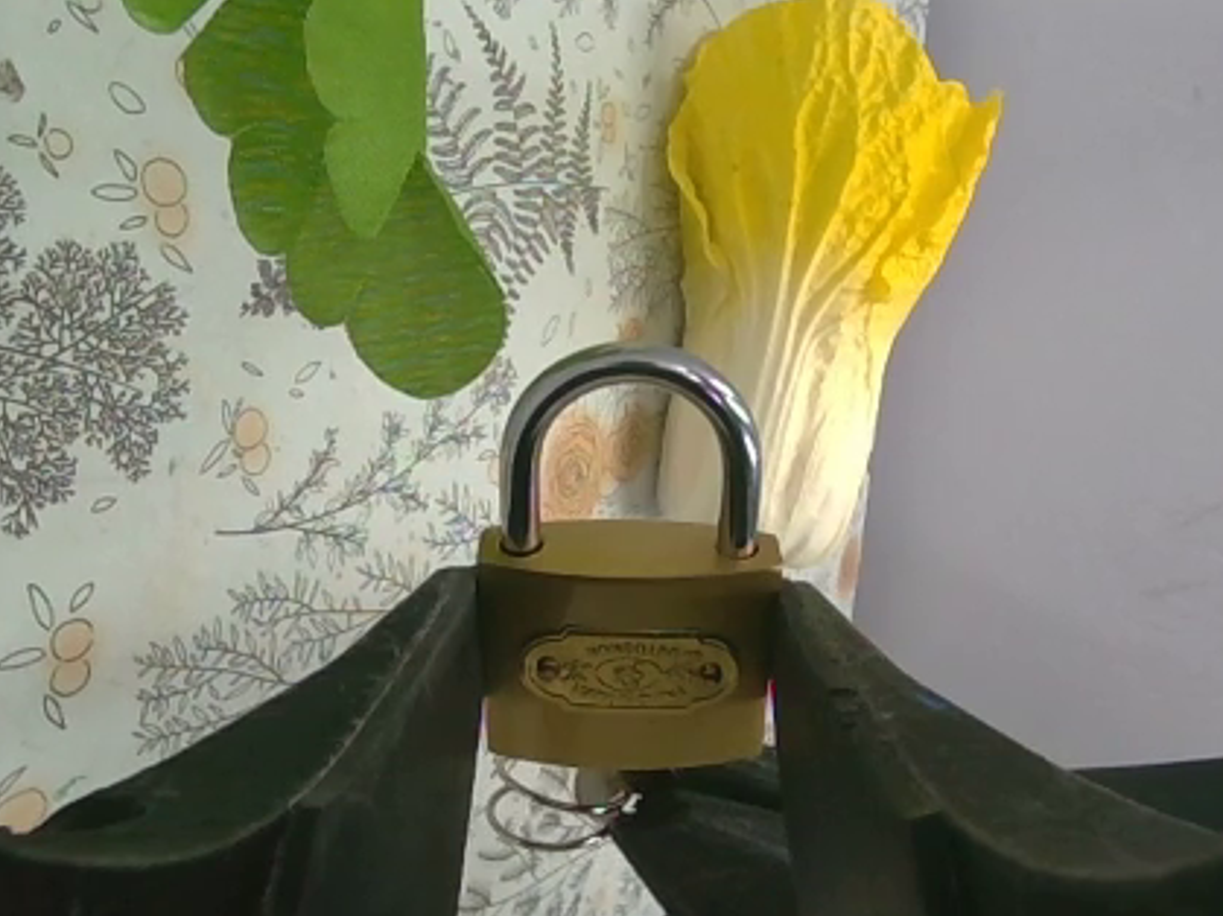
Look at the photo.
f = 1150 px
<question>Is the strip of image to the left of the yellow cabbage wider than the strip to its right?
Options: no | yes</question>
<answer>yes</answer>
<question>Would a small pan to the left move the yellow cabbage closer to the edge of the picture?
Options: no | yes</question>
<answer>yes</answer>
